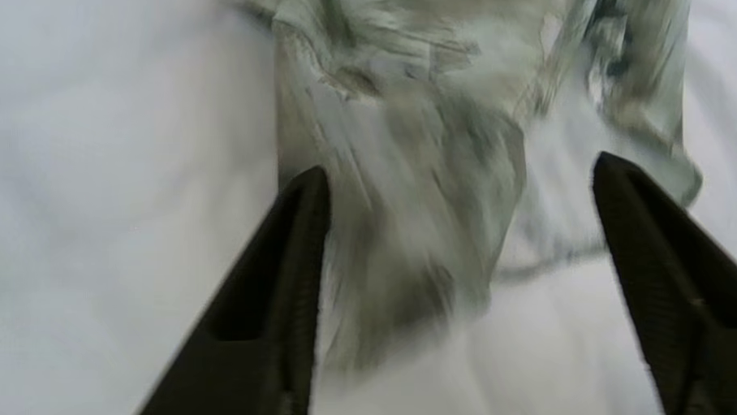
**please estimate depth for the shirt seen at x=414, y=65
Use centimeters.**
about 20.1 centimetres

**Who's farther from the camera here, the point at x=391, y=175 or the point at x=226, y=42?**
the point at x=226, y=42

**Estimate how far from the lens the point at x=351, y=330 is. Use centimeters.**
about 25.0 centimetres

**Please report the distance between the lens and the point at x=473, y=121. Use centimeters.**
about 20.0 centimetres

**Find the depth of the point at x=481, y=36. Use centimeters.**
about 20.1 centimetres

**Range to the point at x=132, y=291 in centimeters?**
about 25.6 centimetres

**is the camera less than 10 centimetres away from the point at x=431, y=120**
no

